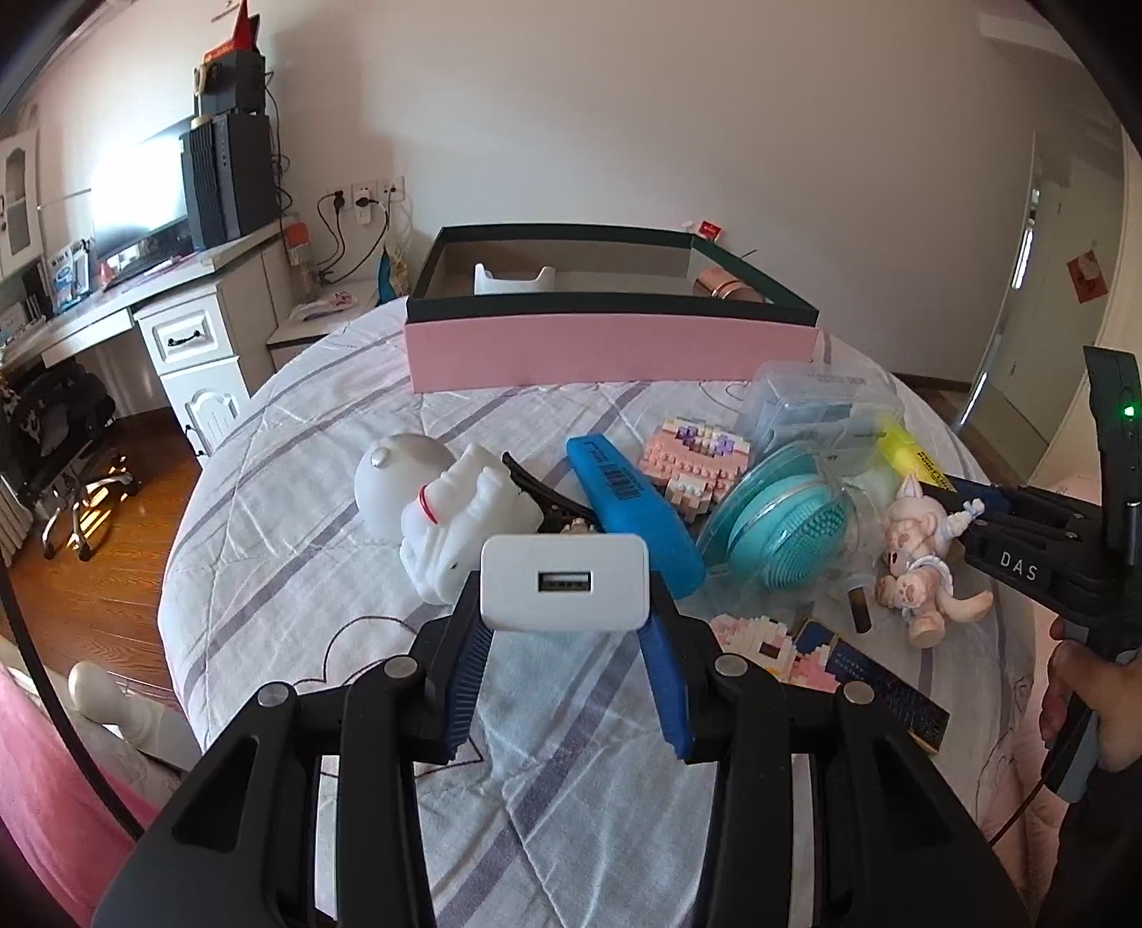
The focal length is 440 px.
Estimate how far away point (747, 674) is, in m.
0.07
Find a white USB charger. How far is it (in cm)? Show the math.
Pixel: (566, 582)
Endpoints: (480, 582), (648, 582)
Apparent size = 648 - 480 = 168 px
Real size ~ 3.9 cm
Depth = focal length * real size / apparent size = 440 * 3.9 / 168 = 10.2 cm
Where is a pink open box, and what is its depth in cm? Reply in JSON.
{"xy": [611, 347], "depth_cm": 26.3}
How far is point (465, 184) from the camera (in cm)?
114.3
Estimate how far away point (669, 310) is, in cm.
25.2
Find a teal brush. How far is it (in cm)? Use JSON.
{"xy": [786, 532], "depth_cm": 12.2}
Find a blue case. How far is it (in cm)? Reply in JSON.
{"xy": [636, 511], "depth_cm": 15.5}
